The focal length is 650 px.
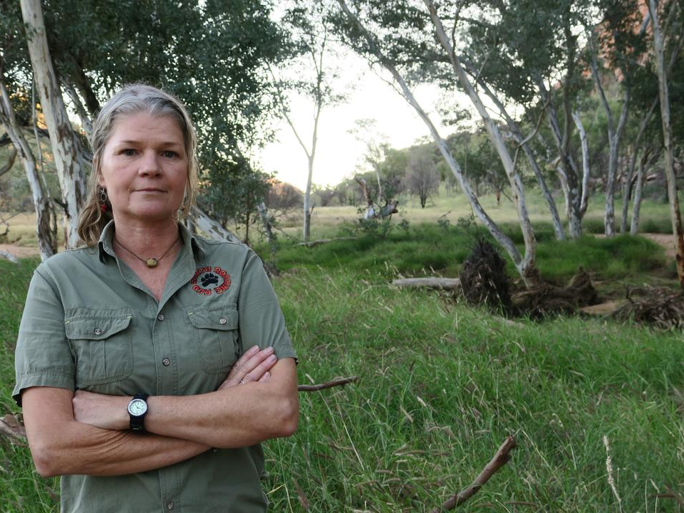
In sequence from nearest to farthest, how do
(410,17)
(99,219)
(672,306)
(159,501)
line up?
(159,501) < (99,219) < (672,306) < (410,17)

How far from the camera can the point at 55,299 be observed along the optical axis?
6.05ft

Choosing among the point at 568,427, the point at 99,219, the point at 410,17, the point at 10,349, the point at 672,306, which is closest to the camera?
the point at 99,219

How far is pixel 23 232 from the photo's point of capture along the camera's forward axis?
117 feet

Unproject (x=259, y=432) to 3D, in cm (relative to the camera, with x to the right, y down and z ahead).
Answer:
(-24, 50, 184)

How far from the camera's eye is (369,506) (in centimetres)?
287

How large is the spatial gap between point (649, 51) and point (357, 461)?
21.6 m

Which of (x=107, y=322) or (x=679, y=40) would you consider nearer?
(x=107, y=322)

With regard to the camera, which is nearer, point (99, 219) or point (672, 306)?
point (99, 219)

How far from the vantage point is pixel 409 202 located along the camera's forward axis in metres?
63.5

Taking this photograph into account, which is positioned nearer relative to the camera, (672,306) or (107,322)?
(107,322)

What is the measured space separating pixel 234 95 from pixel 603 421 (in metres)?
8.11

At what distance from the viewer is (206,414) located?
1774 mm

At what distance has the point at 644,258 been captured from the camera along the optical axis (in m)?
15.2

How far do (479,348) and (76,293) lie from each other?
3.92 m

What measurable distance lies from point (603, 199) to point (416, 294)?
3689 cm

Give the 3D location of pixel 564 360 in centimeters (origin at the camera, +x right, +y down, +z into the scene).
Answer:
(175, 82, 525)

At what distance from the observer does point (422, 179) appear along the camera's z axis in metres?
60.9

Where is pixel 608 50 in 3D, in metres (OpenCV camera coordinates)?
(7.54, -5.83, 18.97)

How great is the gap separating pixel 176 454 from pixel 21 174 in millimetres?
42309

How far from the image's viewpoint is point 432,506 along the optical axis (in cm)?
279

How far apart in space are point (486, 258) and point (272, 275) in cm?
347

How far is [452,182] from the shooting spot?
65023 millimetres
